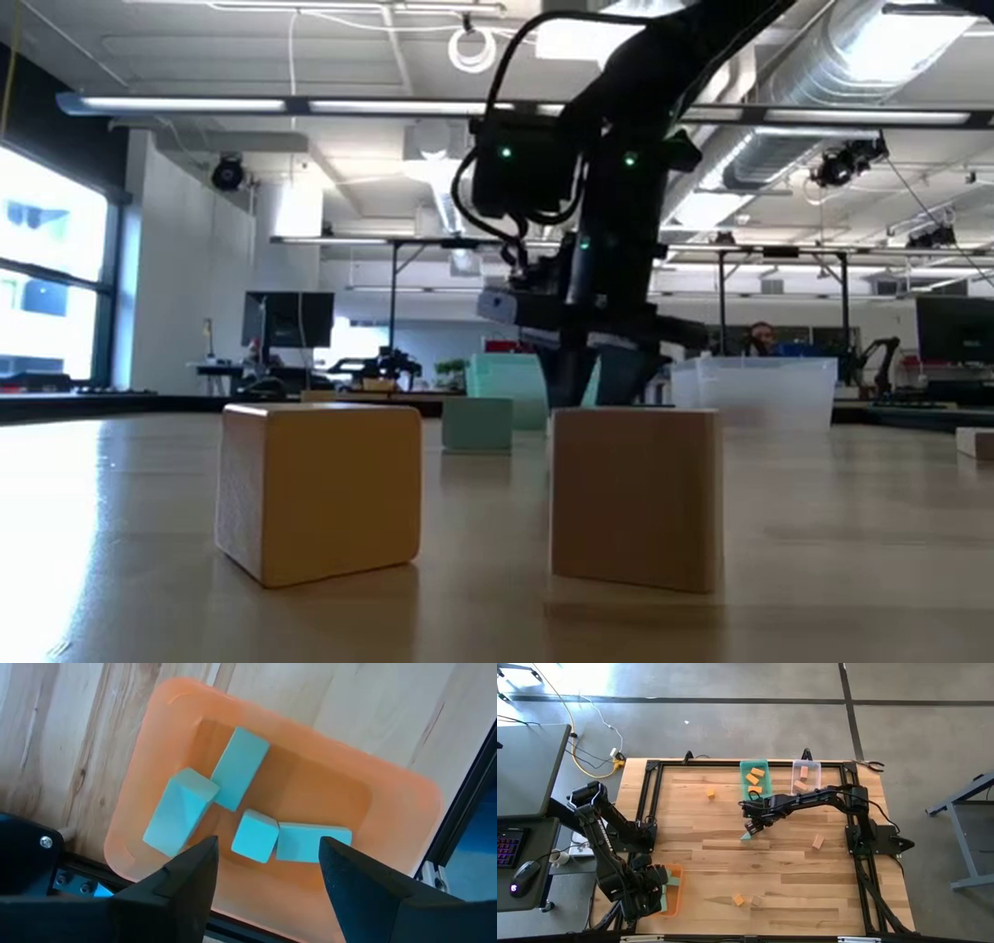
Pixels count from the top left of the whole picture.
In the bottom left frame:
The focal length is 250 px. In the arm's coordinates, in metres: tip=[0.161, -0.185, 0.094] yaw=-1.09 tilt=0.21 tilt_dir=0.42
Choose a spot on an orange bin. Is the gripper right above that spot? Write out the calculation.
Orange bin: pixel (389, 803)
Where the gripper would land: (261, 810)
Error right in the picture ≈ 0.114 m
Error up in the picture ≈ 0.005 m
Picture right, in the arm's axes = (cos(yaw), sin(yaw)) = (cos(-1.09), sin(-1.09)) = (0.462, -0.887)
Picture up, in the arm's axes = (-sin(yaw), cos(yaw)) = (0.887, 0.462)
Move = error right * picture right + error up * picture up = 0.114 * (0.462, -0.887) + 0.005 * (0.887, 0.462) = (0.057, -0.099) m
Goal = tip + move = (0.161, -0.185) + (0.057, -0.099) = (0.218, -0.284) m
Distance to move = sqrt(0.057^2 + (-0.099)^2) = 0.114 m
Lined up (within 0.02 m)? 0.114 >= 0.02, so no
